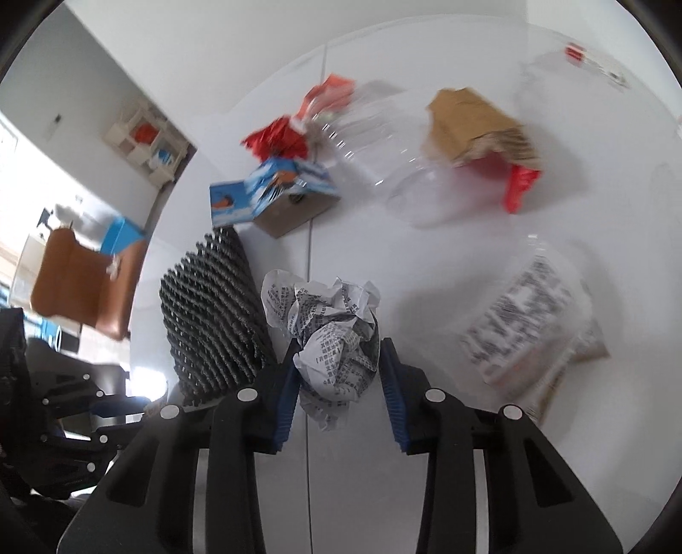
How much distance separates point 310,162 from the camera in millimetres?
204

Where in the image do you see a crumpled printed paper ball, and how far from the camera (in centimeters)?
[332,336], 9.2 centimeters

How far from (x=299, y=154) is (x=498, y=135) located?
0.540ft

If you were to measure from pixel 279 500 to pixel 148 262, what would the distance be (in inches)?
11.56

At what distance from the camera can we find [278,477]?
0.133 m

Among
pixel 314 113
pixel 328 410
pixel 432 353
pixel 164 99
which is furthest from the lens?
pixel 164 99

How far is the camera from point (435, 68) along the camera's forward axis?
0.789 ft

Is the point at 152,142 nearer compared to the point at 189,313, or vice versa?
the point at 189,313

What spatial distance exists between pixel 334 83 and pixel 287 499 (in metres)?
0.374

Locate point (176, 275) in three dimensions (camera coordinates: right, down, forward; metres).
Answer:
(-0.145, -0.004, 0.201)

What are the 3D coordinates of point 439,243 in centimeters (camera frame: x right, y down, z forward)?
(6.3, -2.4, 16.0)

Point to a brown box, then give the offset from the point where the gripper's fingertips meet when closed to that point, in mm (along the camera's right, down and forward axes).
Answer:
(473,123), offset (78, -130, -7)

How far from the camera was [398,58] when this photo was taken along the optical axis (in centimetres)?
27.3

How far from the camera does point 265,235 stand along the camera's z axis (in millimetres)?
208

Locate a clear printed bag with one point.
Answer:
[524, 315]

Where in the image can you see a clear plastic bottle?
[383, 170]

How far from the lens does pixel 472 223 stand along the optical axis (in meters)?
0.157

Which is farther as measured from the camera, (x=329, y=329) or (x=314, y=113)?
(x=314, y=113)

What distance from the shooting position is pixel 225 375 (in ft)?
0.499

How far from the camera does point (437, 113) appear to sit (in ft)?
0.484

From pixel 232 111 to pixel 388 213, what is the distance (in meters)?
0.358
